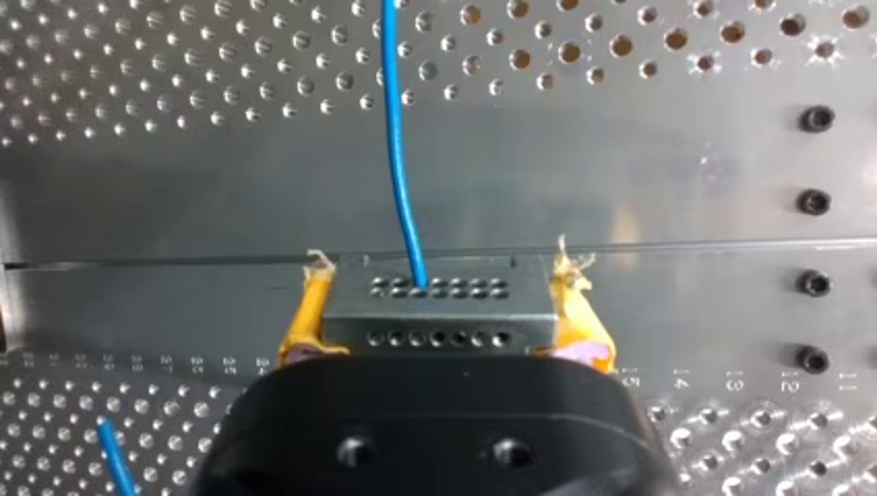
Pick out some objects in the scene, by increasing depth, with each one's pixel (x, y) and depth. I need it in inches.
1. black bolt: [818, 118]; 9.0 in
2. black bolt: [813, 201]; 9.1 in
3. black bolt: [815, 284]; 9.3 in
4. black bolt: [811, 358]; 9.4 in

